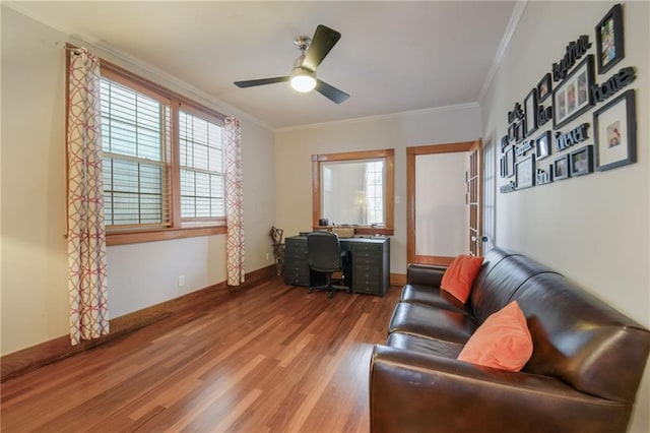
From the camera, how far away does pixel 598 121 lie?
3.60 ft

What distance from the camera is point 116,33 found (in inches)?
89.3

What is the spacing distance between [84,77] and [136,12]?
0.70 metres

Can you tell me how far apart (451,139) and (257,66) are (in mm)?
2863

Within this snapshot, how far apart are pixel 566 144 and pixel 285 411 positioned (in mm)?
2100

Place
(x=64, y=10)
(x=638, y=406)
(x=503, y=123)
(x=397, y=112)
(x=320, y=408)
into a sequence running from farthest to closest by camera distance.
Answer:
(x=397, y=112) > (x=503, y=123) > (x=64, y=10) > (x=320, y=408) > (x=638, y=406)

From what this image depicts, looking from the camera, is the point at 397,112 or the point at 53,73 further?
the point at 397,112

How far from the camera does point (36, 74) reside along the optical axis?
2.04m

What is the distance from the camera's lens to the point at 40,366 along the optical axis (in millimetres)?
2023

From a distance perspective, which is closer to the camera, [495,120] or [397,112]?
[495,120]

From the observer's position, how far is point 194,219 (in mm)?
3428

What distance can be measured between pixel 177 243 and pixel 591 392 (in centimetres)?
345

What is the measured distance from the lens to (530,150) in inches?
72.7

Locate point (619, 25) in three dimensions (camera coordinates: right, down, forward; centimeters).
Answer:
(107, -69, 97)

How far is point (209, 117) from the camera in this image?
3.57m

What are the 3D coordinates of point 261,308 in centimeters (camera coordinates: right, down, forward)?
(-77, 111, 324)

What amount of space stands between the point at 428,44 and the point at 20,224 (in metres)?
3.58

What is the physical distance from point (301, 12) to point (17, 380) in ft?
10.9

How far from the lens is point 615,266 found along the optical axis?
1017mm

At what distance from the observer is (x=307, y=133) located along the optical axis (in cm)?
483

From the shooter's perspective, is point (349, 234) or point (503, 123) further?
point (349, 234)

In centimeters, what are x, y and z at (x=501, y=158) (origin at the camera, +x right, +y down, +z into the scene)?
(173, -57, 264)

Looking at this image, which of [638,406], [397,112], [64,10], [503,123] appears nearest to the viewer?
[638,406]
